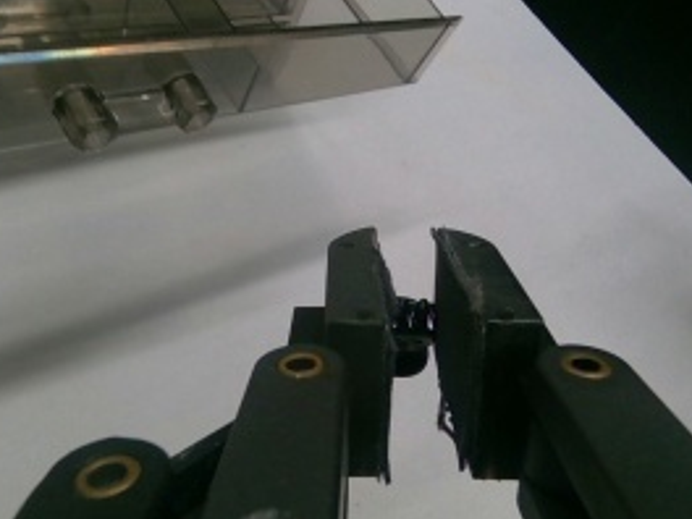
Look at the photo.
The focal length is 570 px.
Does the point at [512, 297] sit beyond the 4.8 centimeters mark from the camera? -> Yes
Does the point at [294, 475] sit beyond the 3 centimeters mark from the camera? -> Yes
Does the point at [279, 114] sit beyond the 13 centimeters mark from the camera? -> Yes
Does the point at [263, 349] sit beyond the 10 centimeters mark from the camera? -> Yes
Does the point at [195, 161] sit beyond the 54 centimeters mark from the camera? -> No
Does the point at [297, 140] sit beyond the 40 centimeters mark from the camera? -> No
